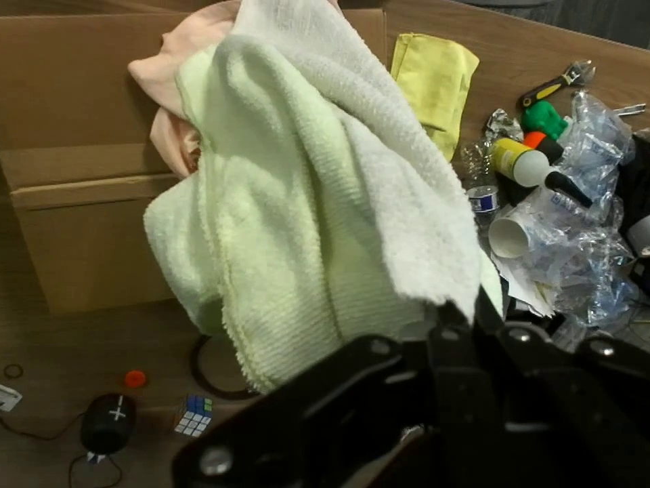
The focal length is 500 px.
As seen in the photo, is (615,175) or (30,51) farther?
(615,175)

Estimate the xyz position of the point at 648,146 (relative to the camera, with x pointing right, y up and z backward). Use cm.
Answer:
(67.3, 20.4, -98.2)

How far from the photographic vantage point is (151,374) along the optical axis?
1.051 m

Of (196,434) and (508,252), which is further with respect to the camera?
(196,434)

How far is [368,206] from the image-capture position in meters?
0.161

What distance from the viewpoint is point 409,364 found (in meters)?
0.121

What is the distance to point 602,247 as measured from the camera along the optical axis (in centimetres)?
96.0

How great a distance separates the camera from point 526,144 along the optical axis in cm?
95.0

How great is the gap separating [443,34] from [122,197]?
2.002 feet

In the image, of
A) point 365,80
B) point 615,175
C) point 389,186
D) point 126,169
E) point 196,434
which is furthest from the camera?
point 196,434

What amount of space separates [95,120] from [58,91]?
0.045 metres

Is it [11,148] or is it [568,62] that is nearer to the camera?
[11,148]

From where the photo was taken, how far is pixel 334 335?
16.5 centimetres

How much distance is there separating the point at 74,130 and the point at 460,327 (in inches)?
22.78

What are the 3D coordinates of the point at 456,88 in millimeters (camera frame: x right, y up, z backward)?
(237, 280, -880)

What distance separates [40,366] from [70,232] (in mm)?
493

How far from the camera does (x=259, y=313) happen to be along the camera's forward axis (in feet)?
0.557

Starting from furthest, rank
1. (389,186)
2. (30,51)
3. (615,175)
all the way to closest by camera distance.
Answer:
(615,175) → (30,51) → (389,186)

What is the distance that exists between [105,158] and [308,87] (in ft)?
1.643

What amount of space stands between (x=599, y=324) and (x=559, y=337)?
0.342 feet

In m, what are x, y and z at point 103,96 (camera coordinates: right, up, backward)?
(-0.248, 0.166, -0.584)

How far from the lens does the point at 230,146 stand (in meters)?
0.196

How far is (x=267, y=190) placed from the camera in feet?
0.601
